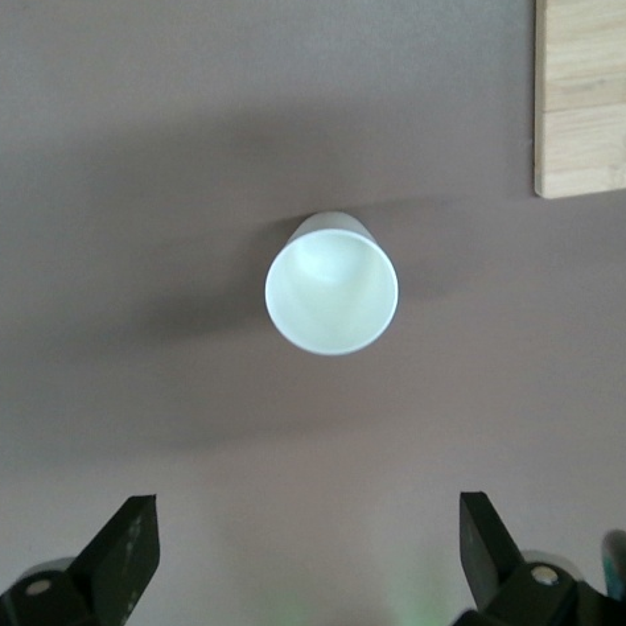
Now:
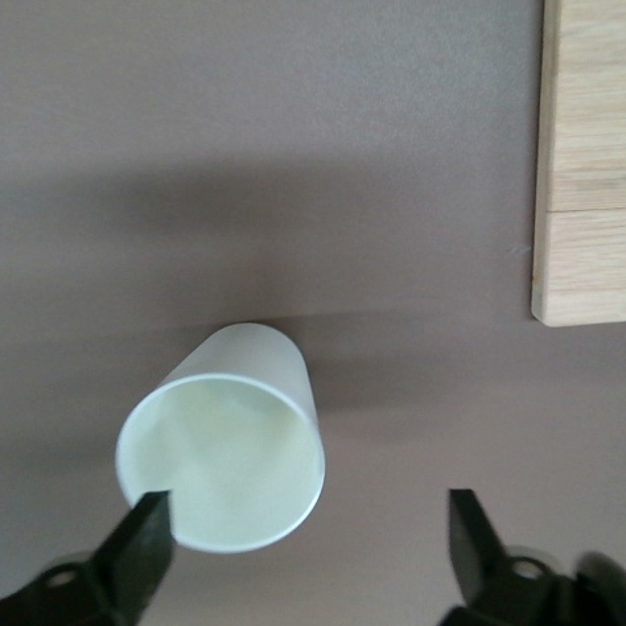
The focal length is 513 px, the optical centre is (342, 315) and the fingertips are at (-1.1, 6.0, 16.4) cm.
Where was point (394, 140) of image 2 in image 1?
[429, 67]
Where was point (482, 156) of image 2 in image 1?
[494, 74]
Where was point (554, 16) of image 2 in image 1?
out of view
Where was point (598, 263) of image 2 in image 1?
[582, 148]
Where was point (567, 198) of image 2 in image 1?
[557, 101]
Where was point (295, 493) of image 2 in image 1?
[375, 316]
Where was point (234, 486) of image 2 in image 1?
[331, 320]
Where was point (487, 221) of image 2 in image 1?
[499, 123]
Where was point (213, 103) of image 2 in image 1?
[297, 49]
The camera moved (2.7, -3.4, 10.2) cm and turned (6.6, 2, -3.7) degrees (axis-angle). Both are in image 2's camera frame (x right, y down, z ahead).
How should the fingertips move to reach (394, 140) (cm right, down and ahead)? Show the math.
In image 1: (429, 67)
Lens distortion: small
With the camera's turn undone = (429, 67) rotated by (-6.6, -2, 3.7) degrees = (420, 143)
Disparity in x = 420 − 394 = 26 px
Pixels from centre = 420 − 342 = 78 px
Depth = (focal length × move right − pixels from centre × move ahead) / disparity = (513 × 2.7 − 78 × 10.2) / 26 = (1385.1 − 795.6) / 26 = 589.5 / 26 = 22.7 cm
Right of the camera = (x − centre x) × depth / focal length = (394 − 342) × 22.7 / 513 = 2.3 cm
Down from the camera = (y − centre y) × depth / focal length = (140 − 315) × 22.7 / 513 = -7.7 cm
Offset = (right, down, depth) − fingertips = (2.3, -7.7, 22.7) − (-1.1, 6.0, 16.4) = (3.4, -13.7, 6.3) cm
Between the fingers? no
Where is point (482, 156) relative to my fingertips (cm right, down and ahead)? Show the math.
In image 1: (494, 74)
Lens distortion: small
With the camera's turn undone = (494, 74) rotated by (-6.6, -2, 3.7) degrees = (481, 154)
Disparity in y = 154 − 156 = -2 px, too small to triangulate
Estimated depth ≈ 23.0 cm
Right of the camera = (x − centre x) × depth / focal length = (482 − 342) × 23.0 / 513 = 6.3 cm
Down from the camera = (y − centre y) × depth / focal length = (156 − 315) × 23.0 / 513 = -7.1 cm
Offset = (right, down, depth) − fingertips = (6.3, -7.1, 23.0) − (-1.1, 6.0, 16.4) = (7.4, -13.1, 6.6) cm
Between the fingers? no
